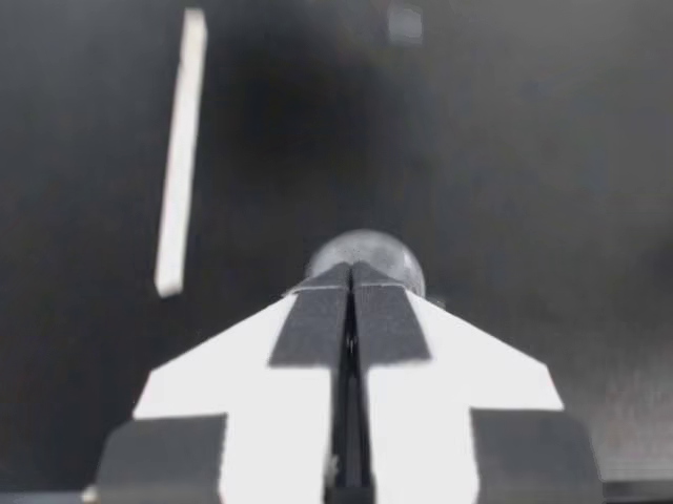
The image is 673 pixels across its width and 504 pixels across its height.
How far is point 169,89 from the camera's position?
0.983 feet

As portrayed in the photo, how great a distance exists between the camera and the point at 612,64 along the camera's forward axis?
0.35m

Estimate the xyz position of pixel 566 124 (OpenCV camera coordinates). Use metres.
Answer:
(0.102, -0.061, 0.328)

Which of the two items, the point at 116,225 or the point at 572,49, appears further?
the point at 572,49

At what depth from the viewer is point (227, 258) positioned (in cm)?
27.4

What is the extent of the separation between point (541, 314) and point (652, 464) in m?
0.07

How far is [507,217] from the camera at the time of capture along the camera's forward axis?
0.994 feet

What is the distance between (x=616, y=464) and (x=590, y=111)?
0.17m

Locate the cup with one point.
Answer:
(365, 256)

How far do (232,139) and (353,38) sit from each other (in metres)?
0.08

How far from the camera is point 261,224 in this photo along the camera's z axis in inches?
11.09

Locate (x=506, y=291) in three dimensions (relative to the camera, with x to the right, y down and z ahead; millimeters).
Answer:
(64, 19, 289)

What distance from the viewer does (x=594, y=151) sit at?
32.5 cm

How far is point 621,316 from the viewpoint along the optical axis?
293 millimetres

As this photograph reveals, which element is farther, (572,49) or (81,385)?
(572,49)

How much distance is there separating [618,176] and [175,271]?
0.688ft

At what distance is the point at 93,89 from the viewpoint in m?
0.29
